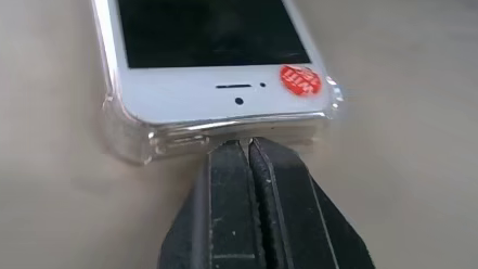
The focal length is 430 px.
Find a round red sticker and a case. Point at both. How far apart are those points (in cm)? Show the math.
Round red sticker: pixel (301, 81), depth ≈ 11.4 cm
Case: pixel (140, 142), depth ≈ 9.8 cm
Difference in the image plane ≈ 4.4 cm
Depth difference = 11.4 − 9.8 = 1.6 cm
Straight-line distance = √(difference in the image plane² + depth difference²) = √(4.4² + 1.6²) = 4.7 cm
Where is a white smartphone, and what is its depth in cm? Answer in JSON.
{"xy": [232, 47], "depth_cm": 11.5}
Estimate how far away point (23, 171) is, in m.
0.094
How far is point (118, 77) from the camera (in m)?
0.099
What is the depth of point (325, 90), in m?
0.115
